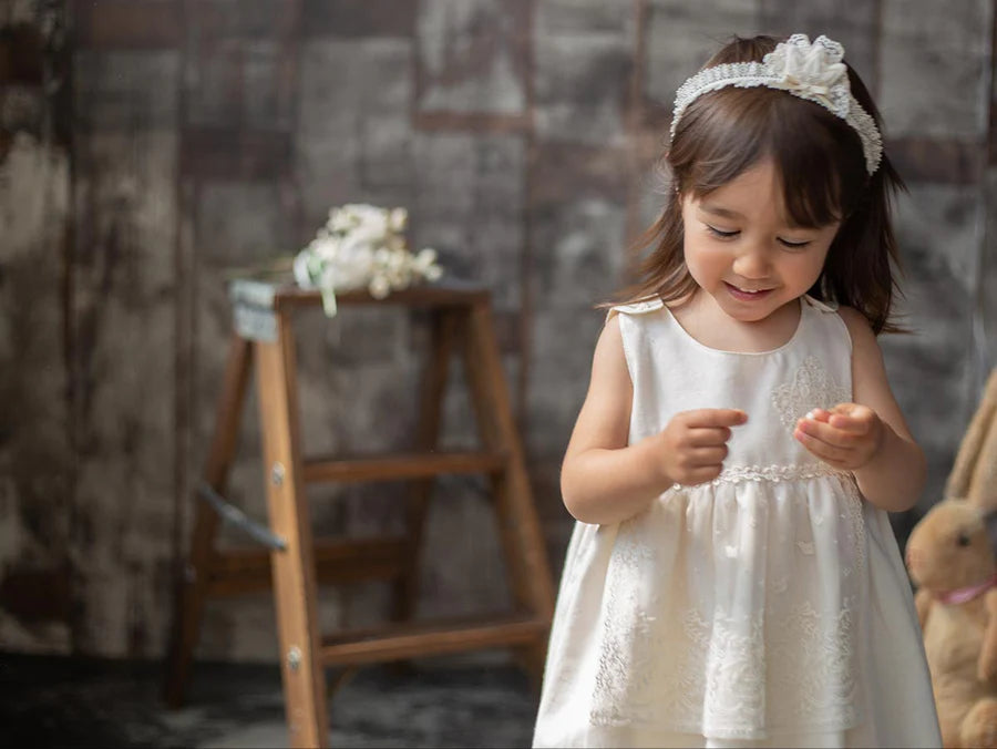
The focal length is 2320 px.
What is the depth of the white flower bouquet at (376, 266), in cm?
223.3
